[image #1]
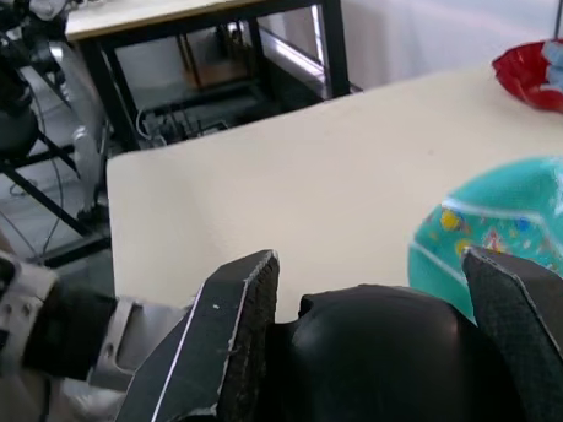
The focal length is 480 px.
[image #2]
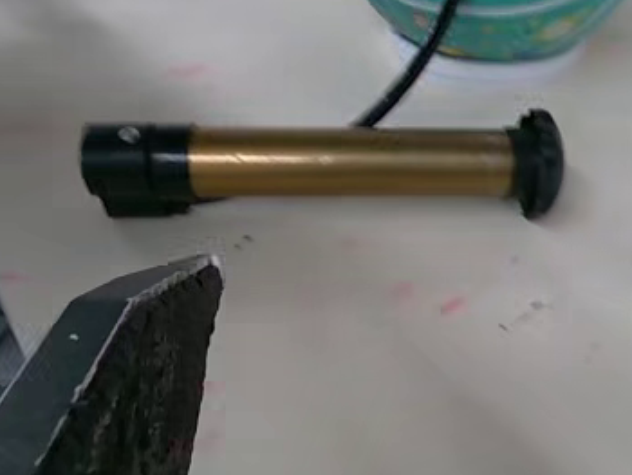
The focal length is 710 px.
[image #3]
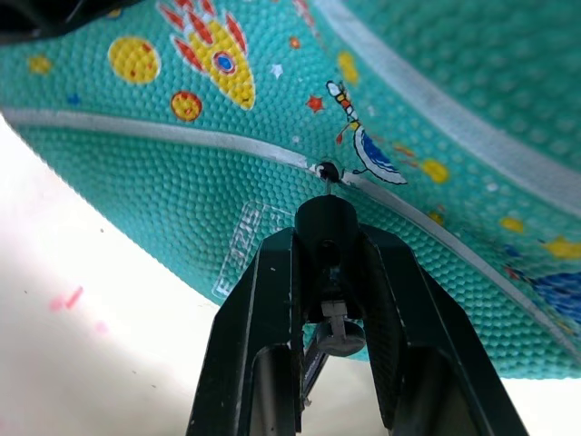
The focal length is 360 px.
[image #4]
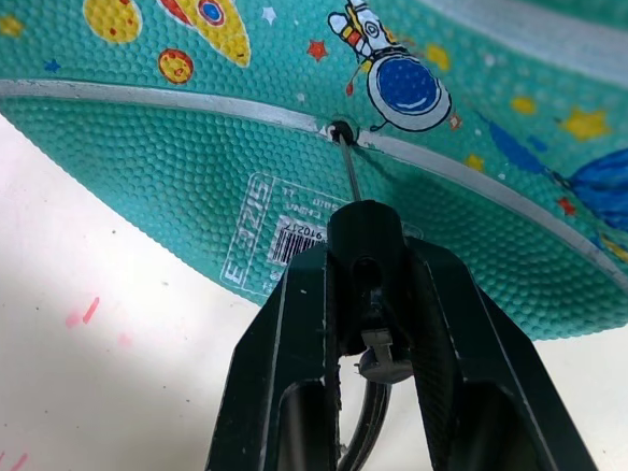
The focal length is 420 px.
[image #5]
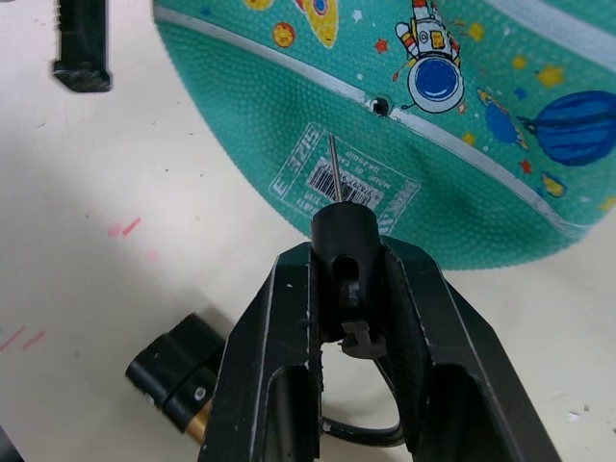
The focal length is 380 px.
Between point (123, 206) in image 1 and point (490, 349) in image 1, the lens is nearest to point (490, 349) in image 1.
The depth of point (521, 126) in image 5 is 0.10 m.
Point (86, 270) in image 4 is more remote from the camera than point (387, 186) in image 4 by 0.10 m.
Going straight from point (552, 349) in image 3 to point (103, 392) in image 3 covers 0.21 m.
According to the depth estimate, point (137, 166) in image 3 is 0.10 m from the camera.
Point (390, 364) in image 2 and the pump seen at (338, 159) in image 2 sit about 0.08 m from each other.
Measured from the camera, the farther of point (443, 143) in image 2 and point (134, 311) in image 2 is point (443, 143) in image 2.
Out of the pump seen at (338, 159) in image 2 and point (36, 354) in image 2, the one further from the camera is the pump seen at (338, 159) in image 2.
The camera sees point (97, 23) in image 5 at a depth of 0.11 m.
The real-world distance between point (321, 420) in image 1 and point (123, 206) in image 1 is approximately 0.61 m.
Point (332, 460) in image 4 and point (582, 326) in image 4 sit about 0.06 m from each other.
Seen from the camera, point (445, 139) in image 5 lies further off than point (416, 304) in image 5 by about 0.06 m.
